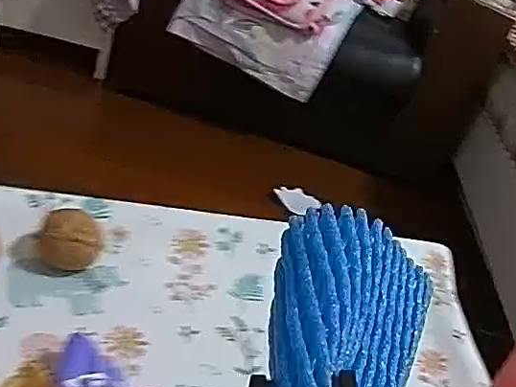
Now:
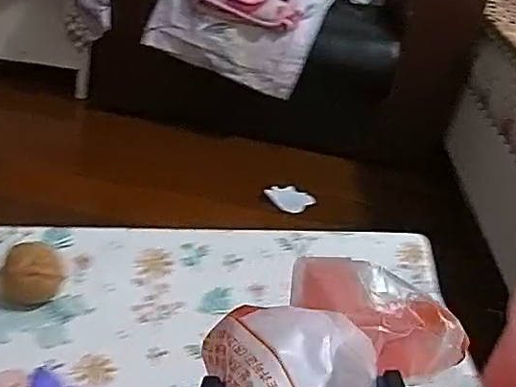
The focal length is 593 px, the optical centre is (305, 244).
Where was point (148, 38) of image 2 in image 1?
[174, 26]
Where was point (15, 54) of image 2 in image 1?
[39, 27]
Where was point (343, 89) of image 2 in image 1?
[361, 98]
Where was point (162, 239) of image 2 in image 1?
[199, 220]
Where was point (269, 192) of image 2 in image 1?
[278, 191]
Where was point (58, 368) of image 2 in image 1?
[91, 336]
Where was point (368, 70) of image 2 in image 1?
[388, 82]
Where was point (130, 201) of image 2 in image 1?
[140, 186]
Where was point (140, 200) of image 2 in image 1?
[150, 186]
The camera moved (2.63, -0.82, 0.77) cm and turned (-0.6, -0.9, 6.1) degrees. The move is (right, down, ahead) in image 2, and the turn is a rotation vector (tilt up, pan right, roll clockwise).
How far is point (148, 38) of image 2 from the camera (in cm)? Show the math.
In image 1: (174, 26)
Lens distortion: too large to triangulate
Depth by eye ≈ 129.2 cm
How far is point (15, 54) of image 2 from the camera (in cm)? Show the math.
In image 1: (39, 27)
Lens distortion: too large to triangulate
Depth by eye ≈ 142.0 cm
